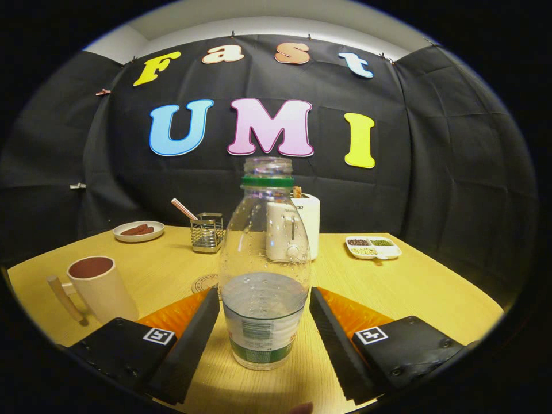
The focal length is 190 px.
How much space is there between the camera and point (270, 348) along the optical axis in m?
0.10

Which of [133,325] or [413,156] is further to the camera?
[413,156]

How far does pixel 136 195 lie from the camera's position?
729 millimetres

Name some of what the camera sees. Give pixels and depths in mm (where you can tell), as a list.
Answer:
- round coaster (204,283)
- clear plastic bottle (265,270)
- wooden table (411,287): 272 mm
- cream mug (98,287)
- white toaster (309,225)
- wire holder (207,232)

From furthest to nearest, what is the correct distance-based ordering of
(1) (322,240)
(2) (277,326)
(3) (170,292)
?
(1) (322,240)
(3) (170,292)
(2) (277,326)

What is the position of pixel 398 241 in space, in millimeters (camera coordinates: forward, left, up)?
(542, -423, -131)

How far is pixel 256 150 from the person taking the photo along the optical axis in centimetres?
69.1

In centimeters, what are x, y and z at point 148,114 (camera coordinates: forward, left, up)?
(66.1, 62.0, 53.6)

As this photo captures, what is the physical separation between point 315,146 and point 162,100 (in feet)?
2.56

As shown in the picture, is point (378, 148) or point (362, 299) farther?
point (378, 148)

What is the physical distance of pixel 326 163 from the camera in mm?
710

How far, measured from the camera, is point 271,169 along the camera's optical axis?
0.367 ft

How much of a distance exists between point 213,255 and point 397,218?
2.623ft

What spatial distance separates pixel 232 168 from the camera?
2.290 feet

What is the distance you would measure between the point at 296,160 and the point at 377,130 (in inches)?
16.83

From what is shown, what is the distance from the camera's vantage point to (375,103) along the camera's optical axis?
68.1 cm

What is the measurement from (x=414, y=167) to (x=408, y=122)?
0.28 m

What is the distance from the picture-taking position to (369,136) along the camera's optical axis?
69.9 centimetres
